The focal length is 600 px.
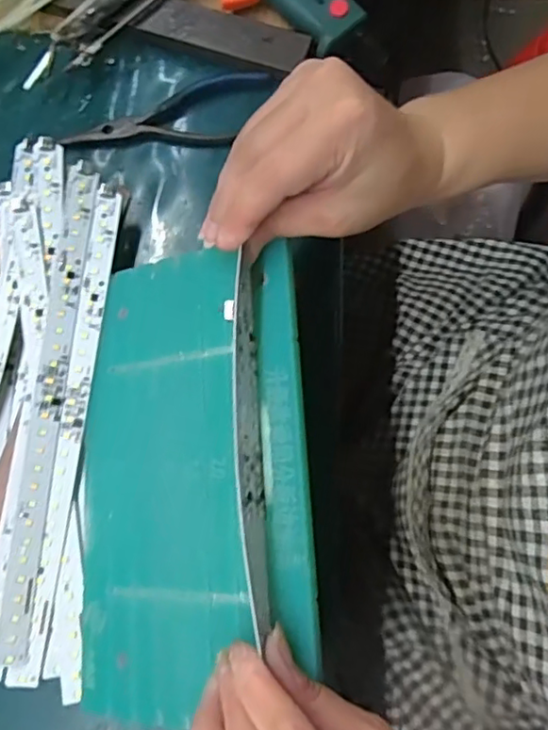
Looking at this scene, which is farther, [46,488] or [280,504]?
[46,488]

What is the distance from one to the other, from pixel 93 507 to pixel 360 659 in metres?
0.23

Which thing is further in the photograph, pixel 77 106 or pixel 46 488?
pixel 77 106

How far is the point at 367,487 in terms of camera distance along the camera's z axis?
1.572 ft

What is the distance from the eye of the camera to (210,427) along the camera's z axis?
0.31 m

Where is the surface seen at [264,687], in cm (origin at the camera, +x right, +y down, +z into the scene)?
(-0.4, 12.1, 24.0)

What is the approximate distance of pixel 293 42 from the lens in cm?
38.7

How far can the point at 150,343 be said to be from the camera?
13.35 inches

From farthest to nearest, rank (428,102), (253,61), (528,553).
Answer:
(253,61)
(428,102)
(528,553)

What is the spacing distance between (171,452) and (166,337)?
6.3 cm

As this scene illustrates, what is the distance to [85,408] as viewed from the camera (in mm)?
356

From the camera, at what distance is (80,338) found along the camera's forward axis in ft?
1.17

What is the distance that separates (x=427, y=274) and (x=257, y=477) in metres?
0.31

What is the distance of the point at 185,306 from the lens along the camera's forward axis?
0.33 meters

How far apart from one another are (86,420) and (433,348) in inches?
10.83

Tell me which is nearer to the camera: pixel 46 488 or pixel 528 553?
pixel 528 553

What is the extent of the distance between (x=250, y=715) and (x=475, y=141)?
10.73 inches

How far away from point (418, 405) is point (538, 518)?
0.21 meters

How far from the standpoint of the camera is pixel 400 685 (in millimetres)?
432

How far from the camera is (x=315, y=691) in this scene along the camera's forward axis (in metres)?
0.26

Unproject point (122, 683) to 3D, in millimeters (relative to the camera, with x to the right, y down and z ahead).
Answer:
(-78, 161, 317)

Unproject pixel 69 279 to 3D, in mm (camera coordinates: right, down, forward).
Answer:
(-123, -52, 353)

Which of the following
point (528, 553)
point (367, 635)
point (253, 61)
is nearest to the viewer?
point (528, 553)
